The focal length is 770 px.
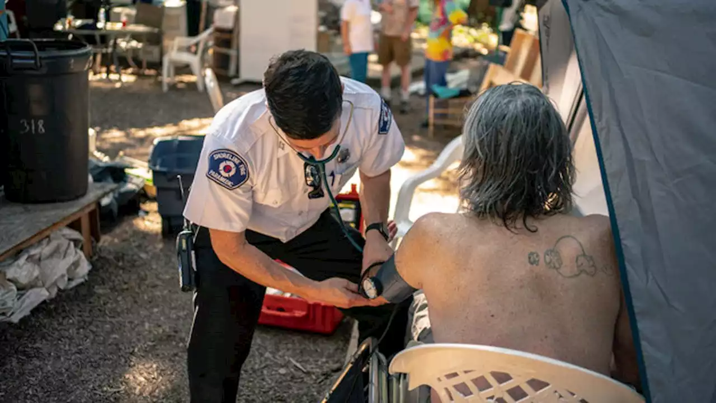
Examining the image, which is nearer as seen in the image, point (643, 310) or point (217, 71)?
point (643, 310)

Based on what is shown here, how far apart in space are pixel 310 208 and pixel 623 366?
1207 mm

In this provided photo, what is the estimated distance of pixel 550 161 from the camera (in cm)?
188

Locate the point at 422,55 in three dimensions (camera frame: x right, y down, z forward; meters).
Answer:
(0.98, -2.20, 11.63)

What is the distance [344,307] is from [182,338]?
1.28 metres

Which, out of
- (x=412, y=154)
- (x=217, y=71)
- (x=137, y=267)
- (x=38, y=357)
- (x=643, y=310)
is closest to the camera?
(x=643, y=310)

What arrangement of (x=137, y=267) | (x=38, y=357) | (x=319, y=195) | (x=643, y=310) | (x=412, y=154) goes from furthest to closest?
(x=412, y=154), (x=137, y=267), (x=38, y=357), (x=319, y=195), (x=643, y=310)

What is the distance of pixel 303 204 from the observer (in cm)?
272

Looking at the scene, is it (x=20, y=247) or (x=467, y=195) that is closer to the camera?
(x=467, y=195)

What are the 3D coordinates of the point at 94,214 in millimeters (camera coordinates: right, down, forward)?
(-1500, 75, 4375)

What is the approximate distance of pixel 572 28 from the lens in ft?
7.05

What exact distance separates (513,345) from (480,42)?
39.2ft

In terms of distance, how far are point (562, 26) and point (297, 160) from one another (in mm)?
1929

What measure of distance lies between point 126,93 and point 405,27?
3.42 metres

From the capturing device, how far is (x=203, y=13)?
35.0ft

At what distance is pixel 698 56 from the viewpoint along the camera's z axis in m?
1.94

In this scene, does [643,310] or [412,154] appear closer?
[643,310]

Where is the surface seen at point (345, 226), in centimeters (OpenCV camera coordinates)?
(-5, 10, 290)

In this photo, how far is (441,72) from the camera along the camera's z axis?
8078 millimetres

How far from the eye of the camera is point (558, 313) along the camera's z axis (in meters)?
1.82

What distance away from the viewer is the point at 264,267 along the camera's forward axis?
2.48 m

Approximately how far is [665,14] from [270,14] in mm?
7929

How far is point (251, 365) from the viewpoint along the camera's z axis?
3408mm
